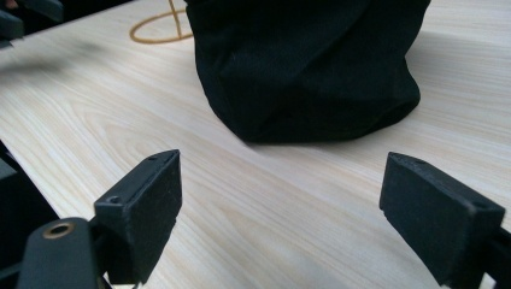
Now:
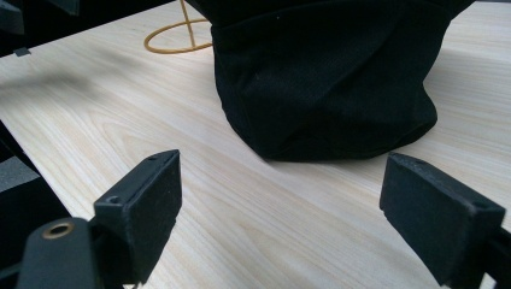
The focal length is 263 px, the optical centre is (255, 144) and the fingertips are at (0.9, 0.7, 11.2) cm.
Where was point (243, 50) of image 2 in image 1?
[219, 29]
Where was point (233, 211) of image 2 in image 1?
[213, 194]
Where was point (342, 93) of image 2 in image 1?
[319, 70]
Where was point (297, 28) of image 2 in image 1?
[270, 3]
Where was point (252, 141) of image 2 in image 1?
[233, 124]
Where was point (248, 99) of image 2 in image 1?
[226, 80]
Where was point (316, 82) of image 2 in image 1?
[292, 59]
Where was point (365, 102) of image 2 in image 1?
[343, 80]
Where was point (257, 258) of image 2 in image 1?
[243, 246]
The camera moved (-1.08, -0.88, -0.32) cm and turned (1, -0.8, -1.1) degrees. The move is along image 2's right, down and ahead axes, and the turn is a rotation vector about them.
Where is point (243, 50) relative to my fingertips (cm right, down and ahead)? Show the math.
Same point in image 1: (219, 29)
Lens distortion: small
With the camera's turn undone = (219, 29) rotated by (-1, 0.8, 1.1) degrees = (225, 34)
Parallax in x = 225 - 243 = -18 px
Pixels from centre = 225 - 255 = -30 px
Depth = (focal length · move right - pixels from centre · move ahead) / parallax = (263 · (-1.08) - (-30) · (-0.32)) / (-18) = (-284.04 - 9.6) / (-18) = -293.64 / (-18) = 16.3 cm
Right of the camera = (x - centre x) · depth / focal length = (243 - 255) · 16.3 / 263 = -0.7 cm
Down from the camera = (y - centre y) · depth / focal length = (50 - 144) · 16.3 / 263 = -5.8 cm
From the fingertips = (right, down, depth) - fingertips = (-0.7, -5.8, 16.3) - (0.9, 0.7, 11.2) = (-1.6, -6.5, 5.1) cm
Would closing now pinch that exact spot? no
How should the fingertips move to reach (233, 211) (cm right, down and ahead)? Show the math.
Same point in image 1: (213, 194)
Lens distortion: small
With the camera's turn undone = (213, 194) rotated by (-1, 0.8, 1.1) degrees = (216, 198)
Parallax in x = 216 - 233 = -17 px
Pixels from centre = 216 - 255 = -39 px
Depth = (focal length · move right - pixels from centre · move ahead) / parallax = (263 · (-1.08) - (-39) · (-0.32)) / (-17) = (-284.04 - 12.48) / (-17) = -296.52 / (-17) = 17.4 cm
Right of the camera = (x - centre x) · depth / focal length = (233 - 255) · 17.4 / 263 = -1.5 cm
Down from the camera = (y - centre y) · depth / focal length = (211 - 144) · 17.4 / 263 = 4.4 cm
From the fingertips = (right, down, depth) - fingertips = (-1.5, 4.4, 17.4) - (0.9, 0.7, 11.2) = (-2.4, 3.7, 6.2) cm
Would closing now pinch that exact spot? no
